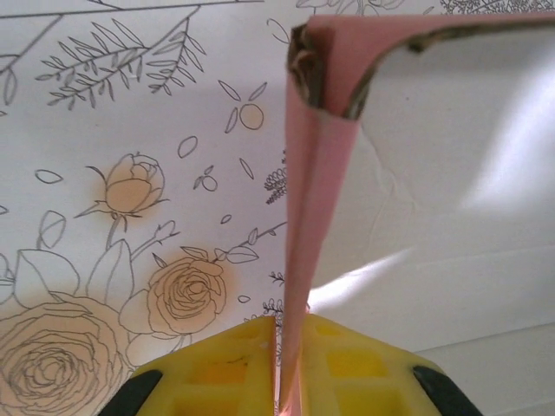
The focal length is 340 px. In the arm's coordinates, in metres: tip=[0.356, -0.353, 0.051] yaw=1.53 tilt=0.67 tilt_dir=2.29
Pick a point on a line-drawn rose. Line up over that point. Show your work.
Line-drawn rose: at (62, 361)
Where the gripper would land: (241, 303)
Offset right in the picture ≈ -0.055 m
Offset up in the picture ≈ -0.008 m
Picture right, in the arm's axes = (cos(yaw), sin(yaw)) = (cos(1.53), sin(1.53)) = (0.041, 0.999)
Picture up, in the arm's axes = (-sin(yaw), cos(yaw)) = (-0.999, 0.041)
Move = offset right * picture right + offset up * picture up = -0.055 * (0.041, 0.999) + (-0.008) * (-0.999, 0.041) = (0.006, -0.055) m
Goal = tip + move = (0.356, -0.353) + (0.006, -0.055) = (0.362, -0.408) m
Length of the move = sqrt(0.006^2 + (-0.055)^2) = 0.055 m
Lined up before moving (within 0.02 m)? 0.055 >= 0.02, so no
